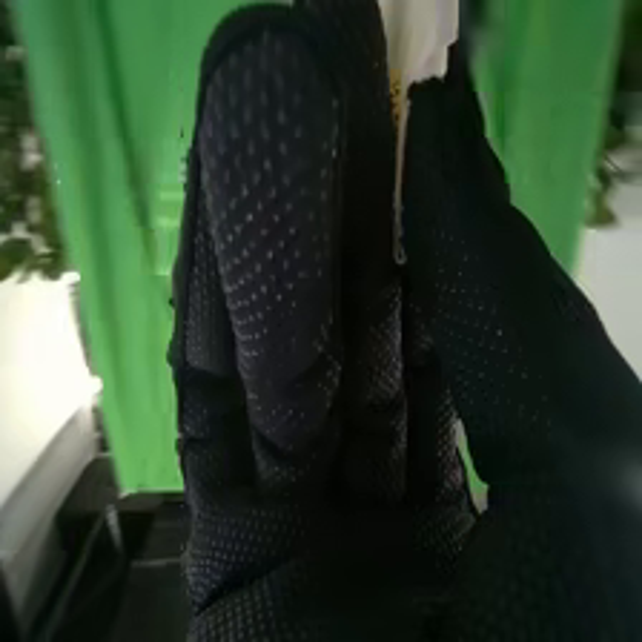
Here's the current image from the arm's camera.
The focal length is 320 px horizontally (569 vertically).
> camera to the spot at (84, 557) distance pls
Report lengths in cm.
261.4
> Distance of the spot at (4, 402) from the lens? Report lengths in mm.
2380
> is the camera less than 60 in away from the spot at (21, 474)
no
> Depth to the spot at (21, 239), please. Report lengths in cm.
230.6
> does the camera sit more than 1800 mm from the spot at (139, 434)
no
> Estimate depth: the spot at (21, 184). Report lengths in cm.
227.9
